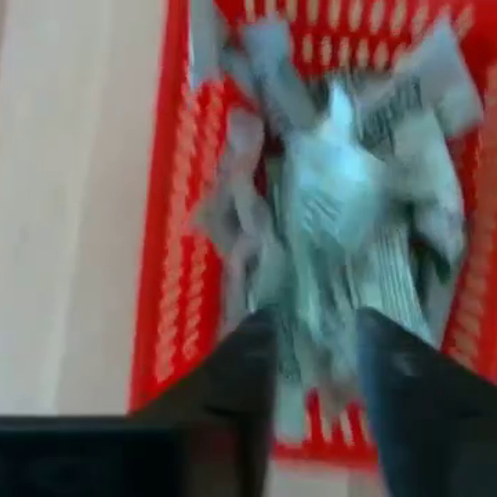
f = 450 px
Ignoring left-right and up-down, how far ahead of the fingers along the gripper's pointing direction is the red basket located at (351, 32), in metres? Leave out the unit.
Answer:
0.063
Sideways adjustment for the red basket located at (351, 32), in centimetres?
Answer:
right: 1.2
